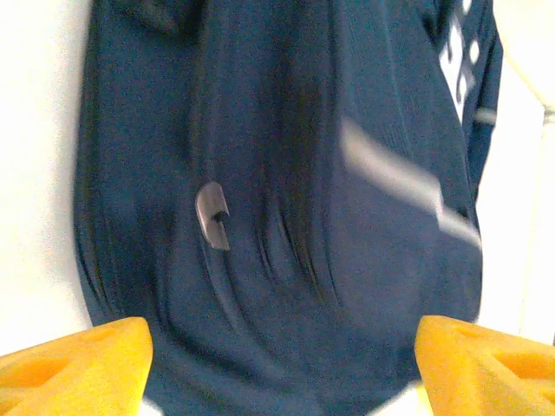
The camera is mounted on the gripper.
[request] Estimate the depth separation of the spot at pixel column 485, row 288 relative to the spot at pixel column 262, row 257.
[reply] About 0.353 m.
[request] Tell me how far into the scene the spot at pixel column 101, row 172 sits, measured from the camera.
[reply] About 0.174 m.
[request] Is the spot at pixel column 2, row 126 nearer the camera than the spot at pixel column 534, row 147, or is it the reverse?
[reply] The spot at pixel column 2, row 126.
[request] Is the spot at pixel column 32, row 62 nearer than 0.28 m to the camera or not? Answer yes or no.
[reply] Yes.
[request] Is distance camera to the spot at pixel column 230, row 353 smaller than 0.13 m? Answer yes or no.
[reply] No.
